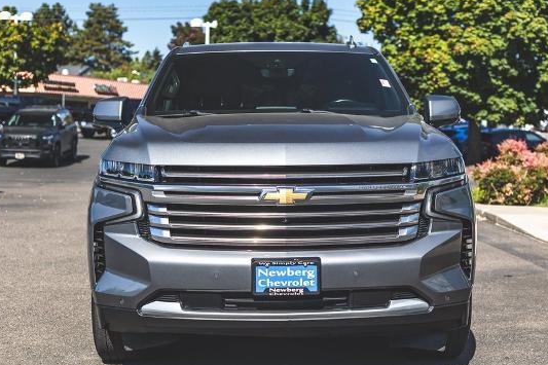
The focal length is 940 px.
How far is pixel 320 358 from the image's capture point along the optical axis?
19.3 feet

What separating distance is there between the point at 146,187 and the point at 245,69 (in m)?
1.95

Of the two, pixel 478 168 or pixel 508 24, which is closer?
pixel 478 168

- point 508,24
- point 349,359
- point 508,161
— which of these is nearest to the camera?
point 349,359

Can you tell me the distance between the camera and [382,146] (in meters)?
5.06

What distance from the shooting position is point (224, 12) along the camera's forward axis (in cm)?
6166

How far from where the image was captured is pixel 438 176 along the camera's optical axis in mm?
5173

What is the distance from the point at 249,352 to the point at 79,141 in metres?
42.2

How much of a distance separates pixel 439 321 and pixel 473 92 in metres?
28.4

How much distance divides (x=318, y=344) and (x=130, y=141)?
1947mm

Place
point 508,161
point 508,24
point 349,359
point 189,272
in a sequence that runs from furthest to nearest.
point 508,24, point 508,161, point 349,359, point 189,272

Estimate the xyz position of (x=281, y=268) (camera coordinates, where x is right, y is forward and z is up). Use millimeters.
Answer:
(37, 4888, -448)

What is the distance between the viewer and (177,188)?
16.3 ft

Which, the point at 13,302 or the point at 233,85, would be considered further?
the point at 13,302

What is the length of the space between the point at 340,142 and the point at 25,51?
6123cm

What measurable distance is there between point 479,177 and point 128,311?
1419 cm

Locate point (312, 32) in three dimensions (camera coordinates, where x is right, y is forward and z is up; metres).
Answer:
(2.42, 60.22, 9.56)

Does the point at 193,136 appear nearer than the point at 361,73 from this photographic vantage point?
Yes

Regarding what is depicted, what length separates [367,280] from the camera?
4.89m

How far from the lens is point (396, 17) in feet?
121

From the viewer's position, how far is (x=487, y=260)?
419 inches

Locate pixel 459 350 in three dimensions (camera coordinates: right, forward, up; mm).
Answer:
(1126, 5709, -1019)

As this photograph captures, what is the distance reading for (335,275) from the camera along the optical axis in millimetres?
4864
